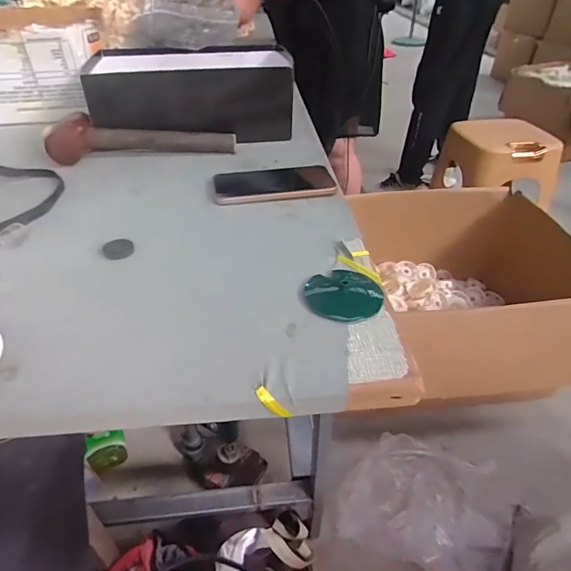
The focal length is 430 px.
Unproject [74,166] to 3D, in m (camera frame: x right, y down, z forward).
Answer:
(-0.309, -0.174, 0.635)

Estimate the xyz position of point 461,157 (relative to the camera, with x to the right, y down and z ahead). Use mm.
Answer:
(562, -409, 1388)

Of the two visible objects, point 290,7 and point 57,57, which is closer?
point 57,57

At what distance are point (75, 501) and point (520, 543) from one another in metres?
0.81

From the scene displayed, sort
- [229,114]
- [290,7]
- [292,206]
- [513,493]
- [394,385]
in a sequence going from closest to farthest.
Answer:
[394,385] < [292,206] < [229,114] < [513,493] < [290,7]

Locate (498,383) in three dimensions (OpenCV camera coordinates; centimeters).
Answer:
(62.4, 28.7, 127.0)

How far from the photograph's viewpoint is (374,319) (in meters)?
0.40

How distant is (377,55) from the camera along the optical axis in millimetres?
1138

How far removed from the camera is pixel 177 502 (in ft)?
2.52

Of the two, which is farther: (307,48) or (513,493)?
(307,48)

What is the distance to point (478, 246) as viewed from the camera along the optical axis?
4.713ft

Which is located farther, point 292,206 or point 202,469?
point 202,469

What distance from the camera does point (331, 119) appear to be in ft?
3.85

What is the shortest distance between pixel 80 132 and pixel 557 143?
1.22 m

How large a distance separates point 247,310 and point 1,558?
325mm

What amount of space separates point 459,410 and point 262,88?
883 mm

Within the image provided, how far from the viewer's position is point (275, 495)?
0.79m

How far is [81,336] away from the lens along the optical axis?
40.8 cm

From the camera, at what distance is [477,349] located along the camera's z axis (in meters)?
1.25

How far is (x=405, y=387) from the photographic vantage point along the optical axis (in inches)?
13.68

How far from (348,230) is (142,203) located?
275 mm

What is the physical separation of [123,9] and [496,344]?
1.34 m

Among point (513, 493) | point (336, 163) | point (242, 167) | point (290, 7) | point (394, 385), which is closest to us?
point (394, 385)
